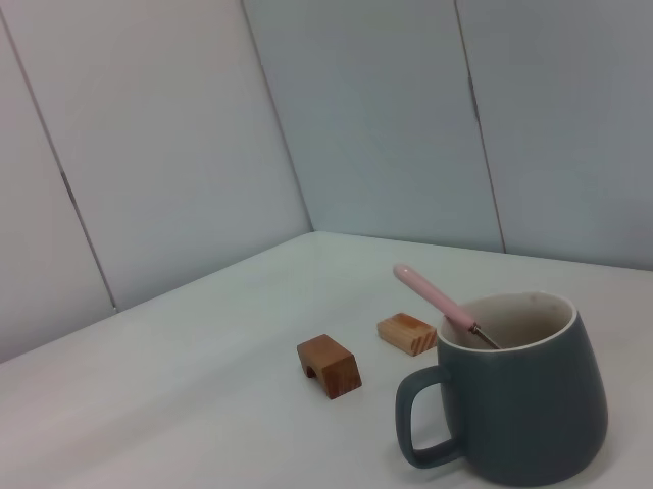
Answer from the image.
> At what distance from the camera does the spot at pixel (399, 335) appear? Use centimetres.
54.7
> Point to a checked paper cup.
Can't see any checked paper cup.
> Point to a spoon, then give the depth in centimetres.
(434, 295), 38.4 centimeters
> Estimate the distance that separates the spot at pixel (334, 159) and the cup at (525, 402). Use centimetres.
64.0
